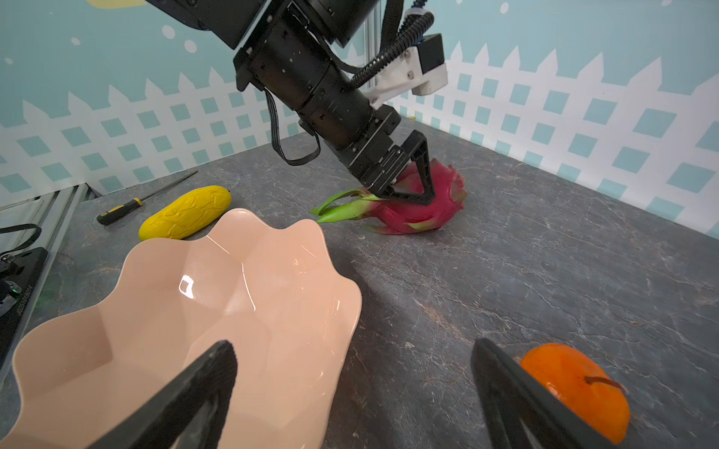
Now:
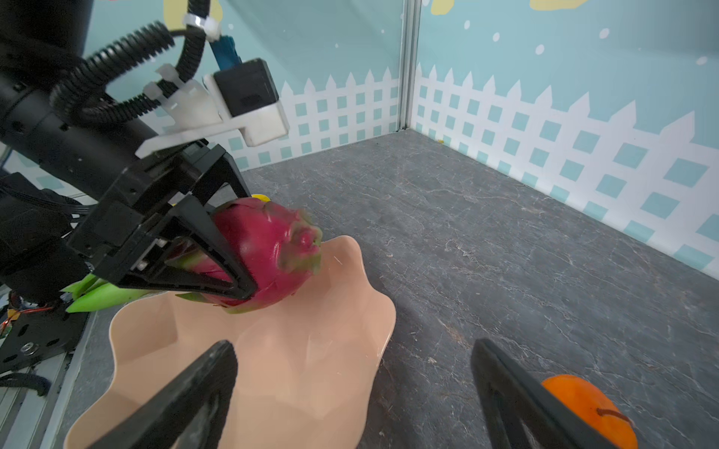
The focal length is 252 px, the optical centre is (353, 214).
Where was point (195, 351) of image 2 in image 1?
[136, 369]
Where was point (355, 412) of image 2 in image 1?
[315, 420]
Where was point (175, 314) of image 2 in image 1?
[107, 327]
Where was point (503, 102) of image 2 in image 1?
[471, 69]
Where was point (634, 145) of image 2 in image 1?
[603, 100]
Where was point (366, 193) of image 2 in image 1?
[335, 175]
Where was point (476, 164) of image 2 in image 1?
[448, 136]
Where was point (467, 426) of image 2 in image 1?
[450, 413]
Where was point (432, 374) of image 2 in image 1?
[410, 360]
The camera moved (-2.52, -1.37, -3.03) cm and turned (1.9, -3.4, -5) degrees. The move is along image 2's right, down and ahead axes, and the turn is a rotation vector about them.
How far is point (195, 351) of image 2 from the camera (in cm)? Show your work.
Same point in image 1: (136, 369)
Lens distortion: small, but non-square pixels can throw off triangulation
Depth ≈ 25.6 cm
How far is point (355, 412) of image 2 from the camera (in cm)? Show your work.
Same point in image 1: (315, 420)
Lens distortion: small, but non-square pixels can throw off triangulation
Depth ≈ 17.3 cm
